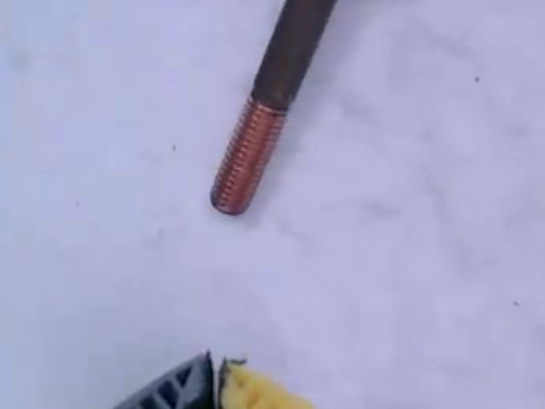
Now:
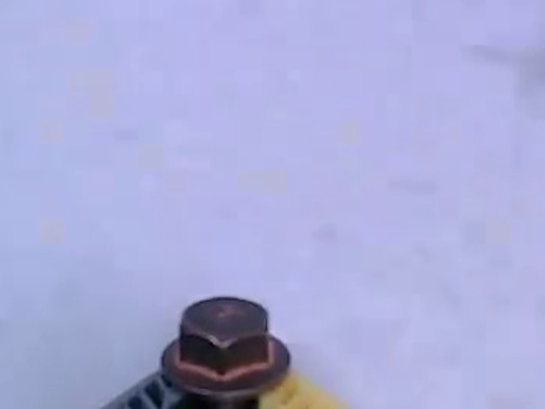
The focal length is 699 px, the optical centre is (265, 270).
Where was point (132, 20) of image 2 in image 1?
out of view
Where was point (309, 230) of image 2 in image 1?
out of view
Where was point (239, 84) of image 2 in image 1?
out of view
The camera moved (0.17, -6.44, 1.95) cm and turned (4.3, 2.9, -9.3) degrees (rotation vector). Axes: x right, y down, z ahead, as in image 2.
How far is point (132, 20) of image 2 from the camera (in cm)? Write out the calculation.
Same point in image 1: out of view, so can't triangulate
Depth by eye: about 12.5 cm
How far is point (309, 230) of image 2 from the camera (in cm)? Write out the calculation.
Same point in image 1: out of view, so can't triangulate
Depth by eye: about 12.6 cm
